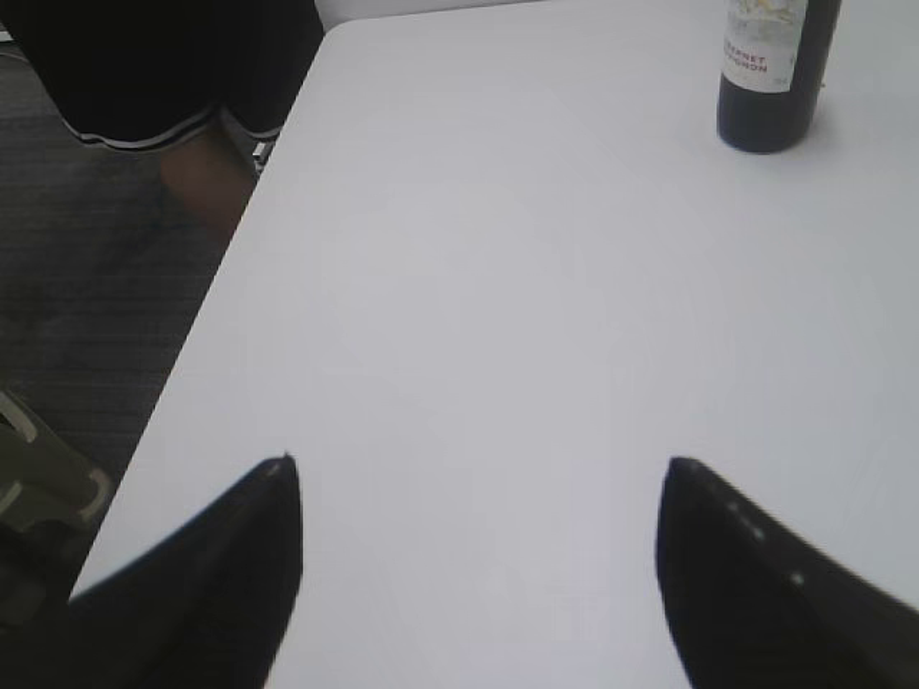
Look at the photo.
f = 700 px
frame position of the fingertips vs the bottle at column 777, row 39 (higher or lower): Lower
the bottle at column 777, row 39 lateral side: Right
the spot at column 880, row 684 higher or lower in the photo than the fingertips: Lower
